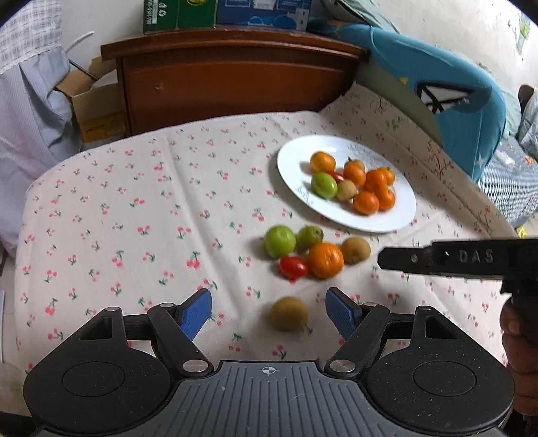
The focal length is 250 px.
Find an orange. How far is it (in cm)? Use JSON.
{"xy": [325, 257], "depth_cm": 21.5}
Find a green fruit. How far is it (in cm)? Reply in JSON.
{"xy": [281, 241], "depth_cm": 22.1}
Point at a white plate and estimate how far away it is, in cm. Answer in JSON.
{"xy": [294, 155], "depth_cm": 33.9}
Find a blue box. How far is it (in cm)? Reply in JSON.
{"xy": [260, 15], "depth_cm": 45.5}
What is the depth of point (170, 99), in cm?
36.9
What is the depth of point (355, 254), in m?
0.231
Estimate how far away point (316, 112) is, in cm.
48.5
